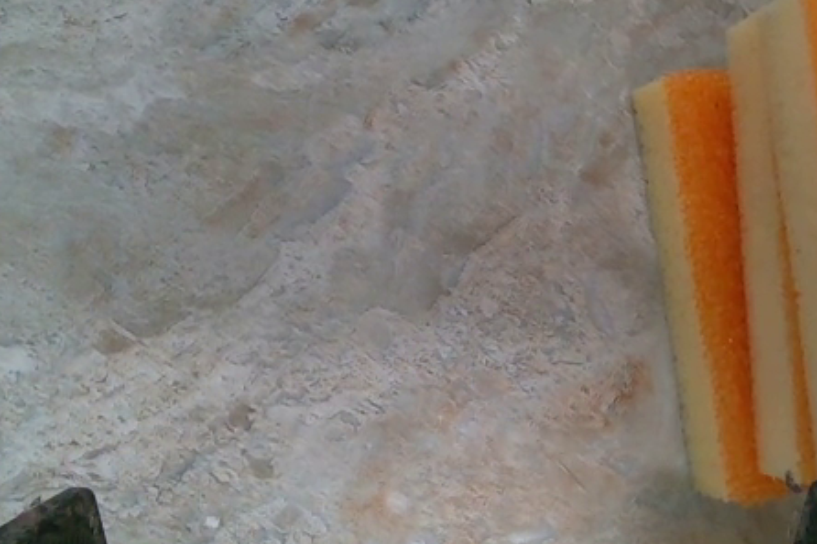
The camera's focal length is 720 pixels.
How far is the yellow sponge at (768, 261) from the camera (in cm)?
17.6
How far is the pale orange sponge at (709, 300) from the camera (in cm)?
18.9
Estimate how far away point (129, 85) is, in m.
0.174
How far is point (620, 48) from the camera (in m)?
0.206
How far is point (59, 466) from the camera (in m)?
0.163
